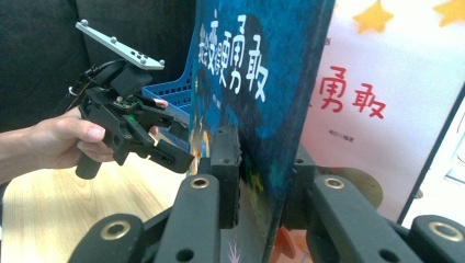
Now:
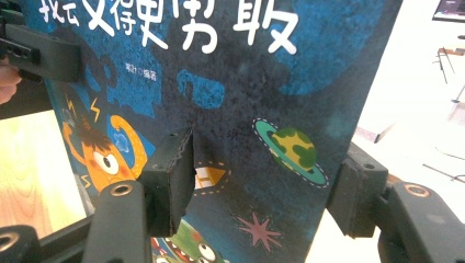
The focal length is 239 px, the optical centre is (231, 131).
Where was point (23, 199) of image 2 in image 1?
[87, 203]
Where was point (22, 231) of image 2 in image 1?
on the gripper
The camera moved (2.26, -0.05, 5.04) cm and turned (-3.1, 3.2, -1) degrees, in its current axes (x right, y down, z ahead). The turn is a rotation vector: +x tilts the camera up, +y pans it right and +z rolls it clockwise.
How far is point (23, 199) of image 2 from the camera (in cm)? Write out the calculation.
Same point in image 1: (87, 203)
Lens distortion: small
Without the rotation = (87, 203) rotated by (3.1, -3.2, 1) degrees = (69, 189)
Shift in x = 69 − 23 = 46 px
Pixels from centre = 69 − 231 = -162 px
Depth = (focal length × move right − pixels from centre × move ahead) / shift = (239 × 2.26 − (-162) × 5.04) / 46 = (540.14 − (-816.48)) / 46 = 1356.62 / 46 = 29.5 cm
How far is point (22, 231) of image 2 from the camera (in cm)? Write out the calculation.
Same point in image 1: it moves with the camera, so can't triangulate
Depth by eye ≈ 5.1 cm
